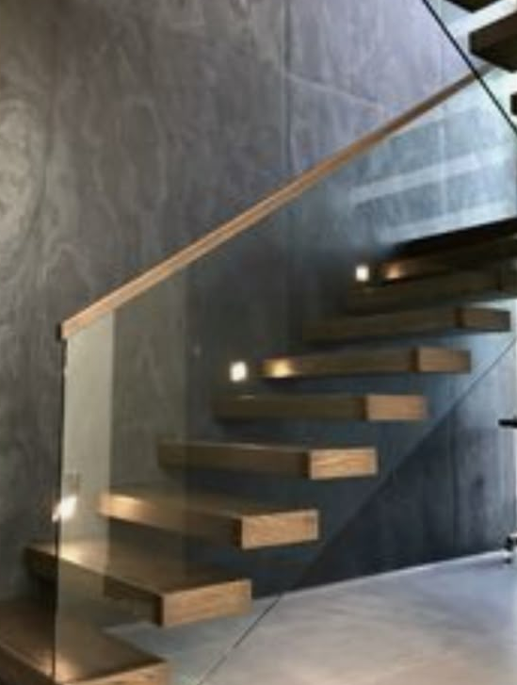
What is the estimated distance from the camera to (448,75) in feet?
17.1

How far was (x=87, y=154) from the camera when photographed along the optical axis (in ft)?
11.7

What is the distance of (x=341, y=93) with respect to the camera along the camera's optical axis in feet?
15.1

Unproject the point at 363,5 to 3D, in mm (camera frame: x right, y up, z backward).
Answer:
(625, 2016, -4792)

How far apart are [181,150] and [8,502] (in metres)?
1.79

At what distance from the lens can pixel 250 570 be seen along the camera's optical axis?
109 inches

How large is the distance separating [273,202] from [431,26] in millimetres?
2652

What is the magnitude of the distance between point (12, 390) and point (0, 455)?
0.26 metres

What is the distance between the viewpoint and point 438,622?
3.55 metres

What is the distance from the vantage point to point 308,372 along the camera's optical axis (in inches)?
127

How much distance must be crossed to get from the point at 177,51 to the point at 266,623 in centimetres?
268

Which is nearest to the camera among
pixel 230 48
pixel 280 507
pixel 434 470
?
pixel 280 507

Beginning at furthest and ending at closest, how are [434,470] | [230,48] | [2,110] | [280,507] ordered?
[434,470], [230,48], [2,110], [280,507]

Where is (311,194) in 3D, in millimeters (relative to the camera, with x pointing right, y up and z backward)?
(222, 621, -3382)

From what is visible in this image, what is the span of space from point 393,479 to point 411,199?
1746mm

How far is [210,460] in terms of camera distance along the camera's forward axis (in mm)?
2922

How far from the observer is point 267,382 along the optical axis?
10.2 ft

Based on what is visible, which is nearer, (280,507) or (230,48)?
(280,507)

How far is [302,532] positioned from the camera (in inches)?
106

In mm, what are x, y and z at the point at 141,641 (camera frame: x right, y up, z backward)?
(-374, -958, -2623)

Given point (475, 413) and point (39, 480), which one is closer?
point (39, 480)

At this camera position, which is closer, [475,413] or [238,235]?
[238,235]

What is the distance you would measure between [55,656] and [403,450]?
1701mm
